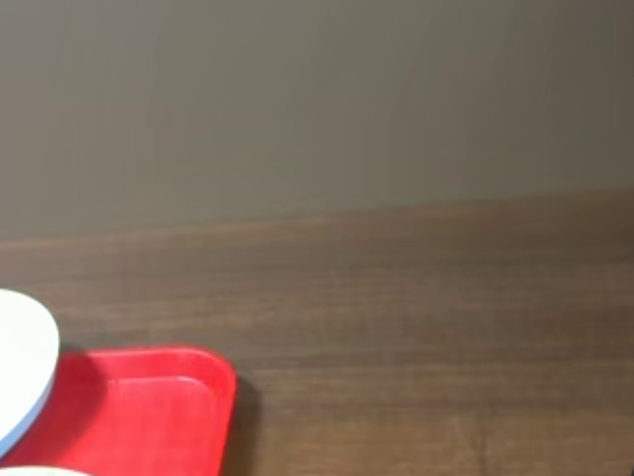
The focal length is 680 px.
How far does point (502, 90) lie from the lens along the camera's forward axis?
562 mm

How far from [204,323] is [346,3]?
0.897 feet

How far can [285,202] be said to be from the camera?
617mm

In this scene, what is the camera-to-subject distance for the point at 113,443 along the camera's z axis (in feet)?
1.205

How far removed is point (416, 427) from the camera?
1.184 ft

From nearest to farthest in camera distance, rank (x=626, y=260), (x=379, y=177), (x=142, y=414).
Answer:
1. (x=142, y=414)
2. (x=626, y=260)
3. (x=379, y=177)

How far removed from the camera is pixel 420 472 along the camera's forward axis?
0.331 metres

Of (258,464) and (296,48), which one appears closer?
(258,464)

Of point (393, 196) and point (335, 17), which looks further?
point (393, 196)

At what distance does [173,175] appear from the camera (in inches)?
23.95

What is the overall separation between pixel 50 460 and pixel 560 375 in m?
0.286

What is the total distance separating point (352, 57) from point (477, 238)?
0.179 metres

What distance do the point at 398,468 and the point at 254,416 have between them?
3.52 inches

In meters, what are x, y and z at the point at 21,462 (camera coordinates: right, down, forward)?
(-0.160, 0.122, 0.361)

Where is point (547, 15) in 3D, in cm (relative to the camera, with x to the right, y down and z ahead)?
(18.2, -17.5, 53.2)

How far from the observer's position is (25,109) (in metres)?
0.584

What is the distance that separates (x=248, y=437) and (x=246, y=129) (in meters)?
0.300

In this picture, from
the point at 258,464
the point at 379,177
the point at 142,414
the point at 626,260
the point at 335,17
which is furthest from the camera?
the point at 379,177

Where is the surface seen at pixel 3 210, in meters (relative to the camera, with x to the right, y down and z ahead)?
(-0.298, -0.026, 0.632)

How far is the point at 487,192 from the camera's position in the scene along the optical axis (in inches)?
23.79

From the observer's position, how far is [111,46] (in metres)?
0.557

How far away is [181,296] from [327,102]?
20.3 cm

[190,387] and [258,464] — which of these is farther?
[190,387]
